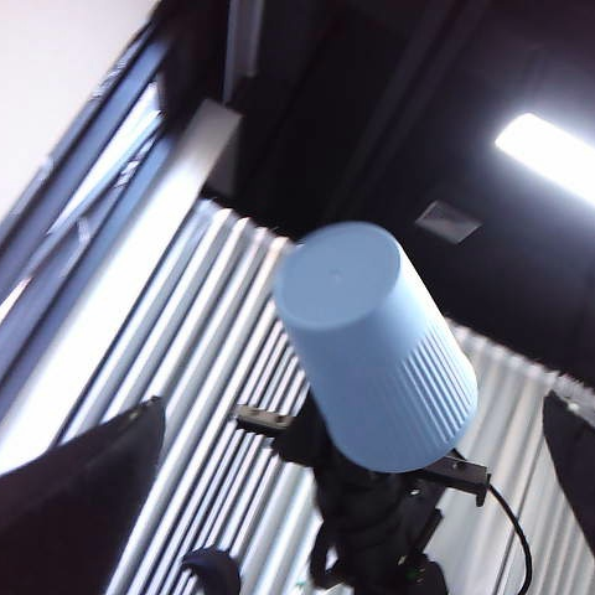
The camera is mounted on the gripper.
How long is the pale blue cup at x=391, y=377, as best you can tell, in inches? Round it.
5 inches.
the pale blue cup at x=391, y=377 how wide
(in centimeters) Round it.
7 centimeters.
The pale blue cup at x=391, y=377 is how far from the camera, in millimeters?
245 millimeters.
